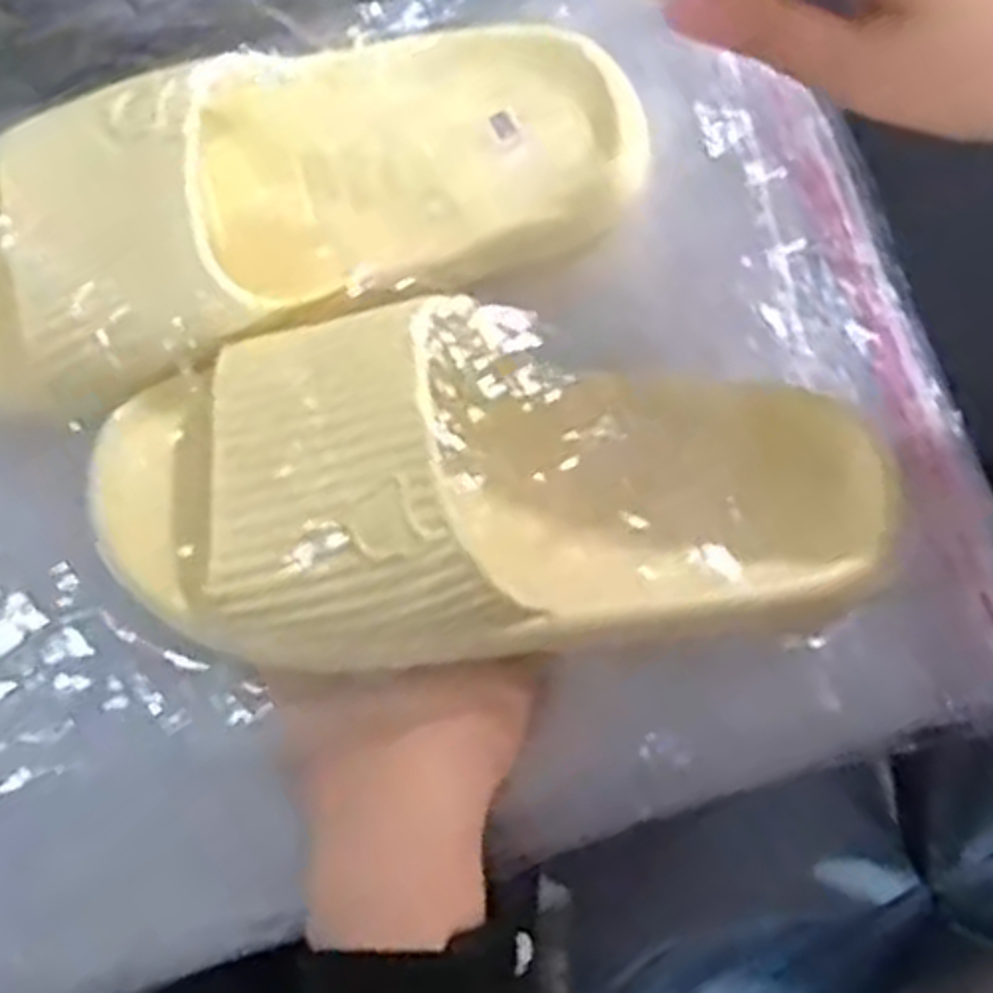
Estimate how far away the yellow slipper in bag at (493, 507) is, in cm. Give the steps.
Edge pixels: (89, 518), (877, 435)
Actual size ~ 24.4 cm
Size in pixels = sqrt((877 - 89)**2 + (518 - 435)**2) = 792 px
Focal length ~ 1330 px
Distance from the camera = focal length * actual size / size in pixels = 1330 * 24.4 / 792 = 41.0 cm
